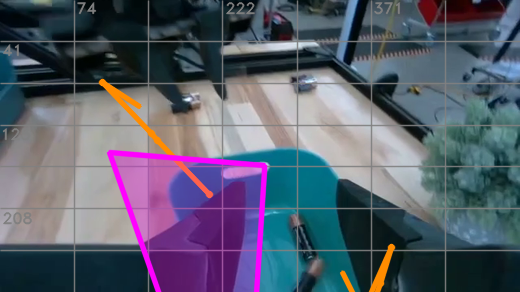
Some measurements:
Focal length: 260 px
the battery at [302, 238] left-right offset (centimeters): 2.8 right
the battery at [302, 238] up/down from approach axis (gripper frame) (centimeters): 12.0 down
